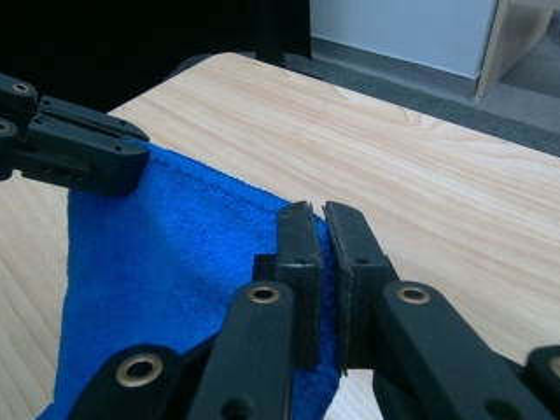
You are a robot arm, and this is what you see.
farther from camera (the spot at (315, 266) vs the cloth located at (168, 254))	The cloth located at (168, 254).
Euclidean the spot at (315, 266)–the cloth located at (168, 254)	0.090 m.
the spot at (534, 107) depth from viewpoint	1.258 m.
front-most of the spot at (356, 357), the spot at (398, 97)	The spot at (356, 357).
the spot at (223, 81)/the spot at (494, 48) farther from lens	The spot at (494, 48).
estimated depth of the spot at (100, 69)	1.025 m.
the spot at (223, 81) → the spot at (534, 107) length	1.240 m.
